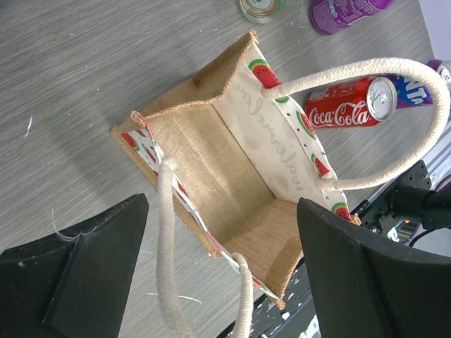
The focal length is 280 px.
Question: Along the approach axis, how far is the bag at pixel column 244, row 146 ahead of the jaws (centimetres)? A rough figure will do. Number only.
Answer: 19

Question: Relative to the gripper, how far over to the left or right is the purple can at pixel column 332, row 15 (centimetres)? A rough figure will do.
Answer: 15 to the right

Question: Please say distance from gripper finger tip until the Coke can at pixel column 362, row 102. (Unit: centimetres) A rough figure will do. Number only.
Answer: 27

Question: Would moving the gripper 60 cm in its pointing direction leave it still before the purple can at pixel column 332, row 15?
Answer: No.

